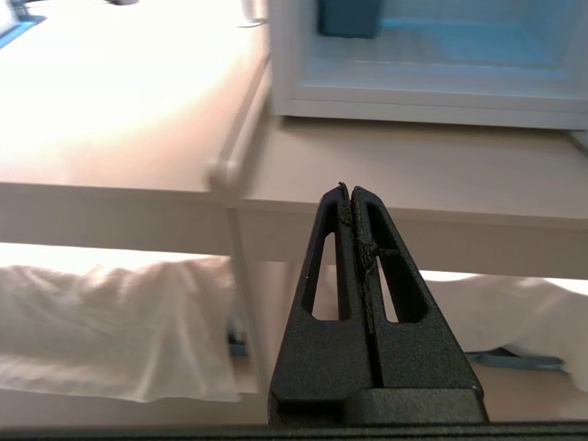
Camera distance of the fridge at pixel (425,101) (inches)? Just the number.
17.1
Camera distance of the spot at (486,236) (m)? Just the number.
0.385
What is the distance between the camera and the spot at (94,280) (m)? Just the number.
0.729
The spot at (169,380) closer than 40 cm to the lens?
no
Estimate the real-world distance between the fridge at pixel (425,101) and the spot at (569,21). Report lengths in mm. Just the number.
198
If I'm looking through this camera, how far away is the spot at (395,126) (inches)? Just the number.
18.4
